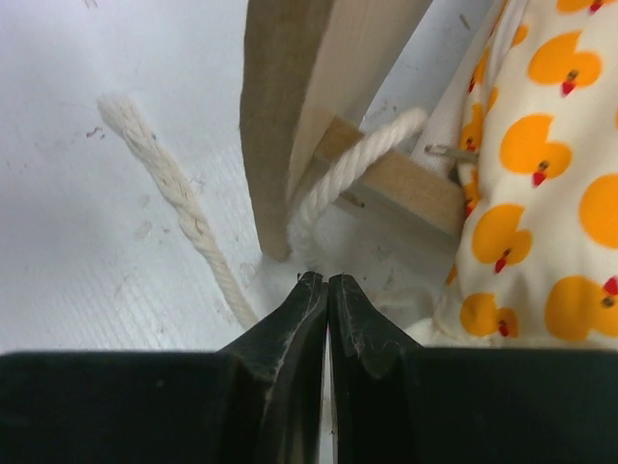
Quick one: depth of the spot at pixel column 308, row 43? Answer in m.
Approximately 0.07 m.
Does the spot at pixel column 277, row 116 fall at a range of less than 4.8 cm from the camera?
No
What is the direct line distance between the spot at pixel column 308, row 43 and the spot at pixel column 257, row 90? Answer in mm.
Around 15 mm.
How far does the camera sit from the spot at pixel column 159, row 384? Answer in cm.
The camera is 3 cm from the spot at pixel column 159, row 384.
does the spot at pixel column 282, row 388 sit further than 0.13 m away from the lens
No
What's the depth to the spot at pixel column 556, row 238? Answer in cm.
The spot at pixel column 556, row 238 sits about 8 cm away.
